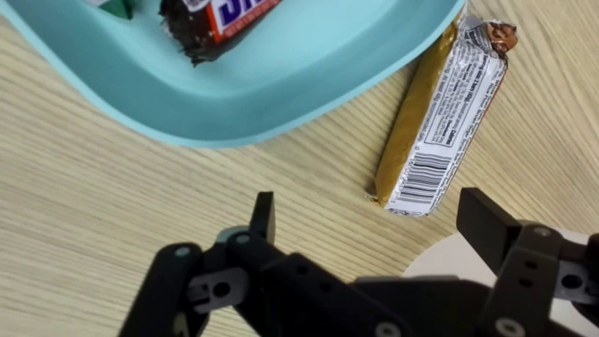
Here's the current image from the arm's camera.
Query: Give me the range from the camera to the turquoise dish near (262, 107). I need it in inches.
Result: 6.6 in
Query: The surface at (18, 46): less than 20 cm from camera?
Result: yes
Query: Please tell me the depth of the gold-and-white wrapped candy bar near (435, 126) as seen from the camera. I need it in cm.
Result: 18.3 cm
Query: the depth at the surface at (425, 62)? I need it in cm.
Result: 18.2 cm
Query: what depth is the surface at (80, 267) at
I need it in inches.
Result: 7.9 in
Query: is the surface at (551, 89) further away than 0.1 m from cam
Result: yes
